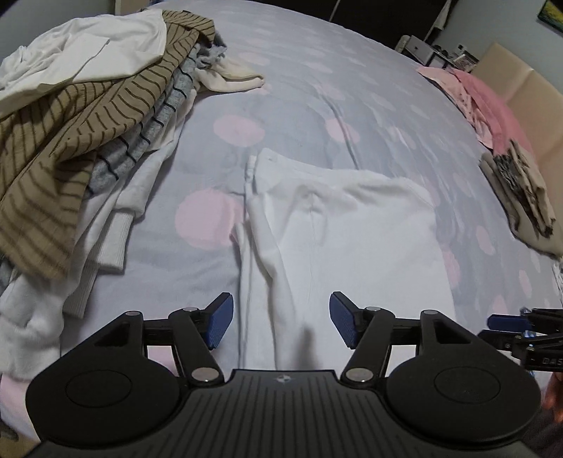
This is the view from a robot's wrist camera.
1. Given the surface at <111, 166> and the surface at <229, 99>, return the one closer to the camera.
surface at <111, 166>
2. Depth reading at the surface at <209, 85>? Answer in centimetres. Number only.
33.4
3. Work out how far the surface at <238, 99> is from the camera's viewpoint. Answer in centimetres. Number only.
36.9
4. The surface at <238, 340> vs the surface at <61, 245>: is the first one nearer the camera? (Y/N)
N
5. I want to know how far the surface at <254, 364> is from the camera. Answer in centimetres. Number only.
18.4
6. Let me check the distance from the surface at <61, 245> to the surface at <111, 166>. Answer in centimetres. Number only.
8.9
